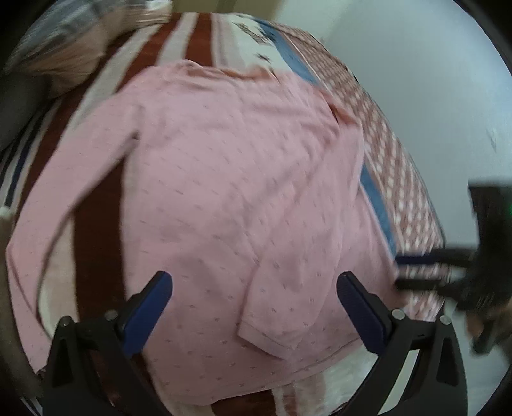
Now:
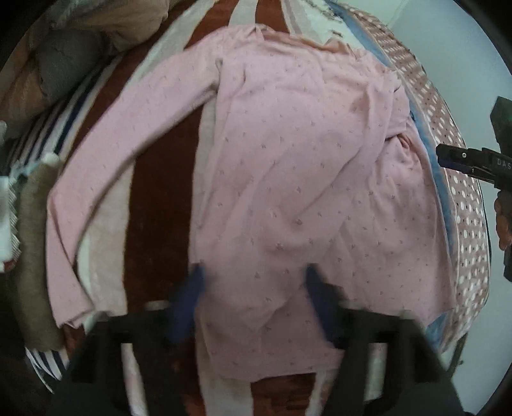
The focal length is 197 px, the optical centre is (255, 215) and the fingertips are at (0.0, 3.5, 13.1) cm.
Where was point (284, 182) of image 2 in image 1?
[206, 221]
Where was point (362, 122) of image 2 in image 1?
[283, 149]
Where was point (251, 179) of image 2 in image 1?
[172, 224]
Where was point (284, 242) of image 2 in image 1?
[217, 274]
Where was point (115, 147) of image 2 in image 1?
[55, 202]
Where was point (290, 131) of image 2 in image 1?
[207, 173]
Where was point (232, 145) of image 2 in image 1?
[150, 194]
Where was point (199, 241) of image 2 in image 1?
[132, 287]
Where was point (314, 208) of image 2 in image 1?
[243, 235]
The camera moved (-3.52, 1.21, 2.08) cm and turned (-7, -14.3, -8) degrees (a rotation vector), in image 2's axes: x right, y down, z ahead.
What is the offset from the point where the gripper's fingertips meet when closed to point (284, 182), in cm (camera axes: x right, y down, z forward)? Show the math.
Same point in image 1: (206, 221)
Lens distortion: too large to triangulate
Depth: about 19.2 cm
Right of the camera = (x - centre x) * depth / focal length = (284 - 255) * 19.2 / 197 = 2.8 cm
Down from the camera = (y - centre y) * depth / focal length = (182 - 215) * 19.2 / 197 = -3.2 cm
Offset = (right, down, depth) - fingertips = (2.8, -3.2, 19.2) - (0.0, 3.5, 13.1) = (2.8, -6.7, 6.1) cm
Would the fingertips close on that exact spot? no
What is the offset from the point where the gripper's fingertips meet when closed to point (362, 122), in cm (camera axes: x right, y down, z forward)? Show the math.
Same point in image 1: (283, 149)
Lens distortion: too large to triangulate
Depth: about 23.1 cm
Right of the camera: about 15.5 cm
Down from the camera: about -13.4 cm
Offset = (right, down, depth) - fingertips = (15.5, -13.4, 23.1) - (0.0, 3.5, 13.1) = (15.5, -16.9, 10.0) cm
Would the fingertips close on that exact spot? no
